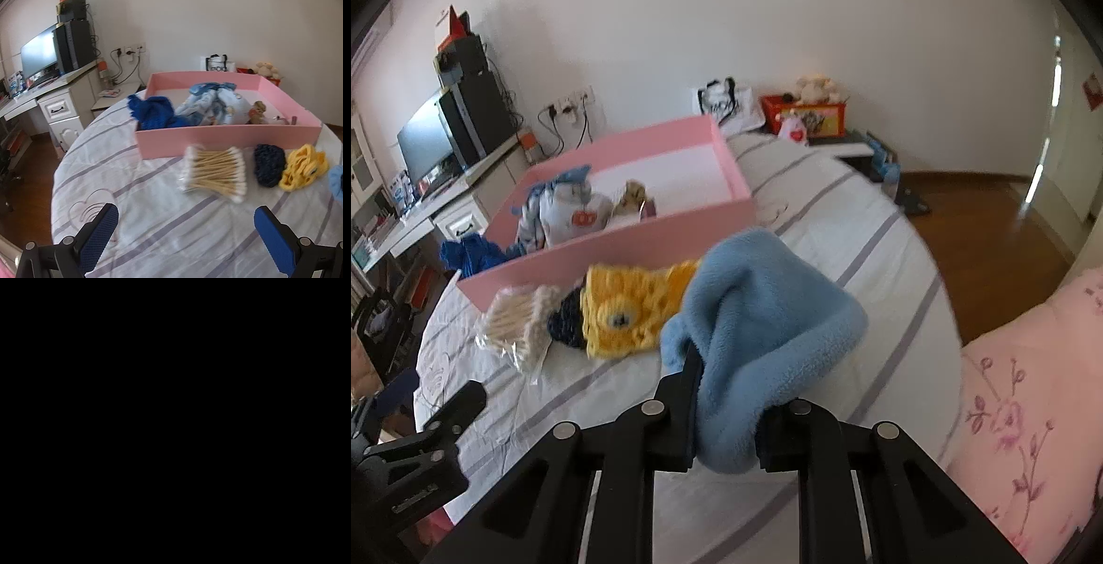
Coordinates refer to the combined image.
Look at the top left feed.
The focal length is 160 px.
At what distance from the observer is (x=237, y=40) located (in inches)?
44.07

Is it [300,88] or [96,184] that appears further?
[300,88]

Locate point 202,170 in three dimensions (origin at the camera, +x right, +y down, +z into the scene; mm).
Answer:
(35, 35, 181)

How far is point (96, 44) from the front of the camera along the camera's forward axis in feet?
3.748

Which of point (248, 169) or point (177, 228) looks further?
point (248, 169)

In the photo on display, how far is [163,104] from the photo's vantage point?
0.722 ft

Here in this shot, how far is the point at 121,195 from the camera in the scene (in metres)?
0.185

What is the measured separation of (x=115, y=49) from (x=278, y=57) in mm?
1434

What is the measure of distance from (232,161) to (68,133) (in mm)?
1181

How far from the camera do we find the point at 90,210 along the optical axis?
0.553 ft

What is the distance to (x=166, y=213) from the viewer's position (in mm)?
163

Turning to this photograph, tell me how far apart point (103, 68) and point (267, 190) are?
1.384 metres

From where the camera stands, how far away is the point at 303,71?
3.860ft

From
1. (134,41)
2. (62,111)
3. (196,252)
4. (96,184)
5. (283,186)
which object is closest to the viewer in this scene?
(196,252)

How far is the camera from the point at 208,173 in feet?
0.586

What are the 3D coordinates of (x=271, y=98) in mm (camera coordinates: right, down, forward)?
(236, -106, 337)

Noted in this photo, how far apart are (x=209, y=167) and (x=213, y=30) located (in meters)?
1.320
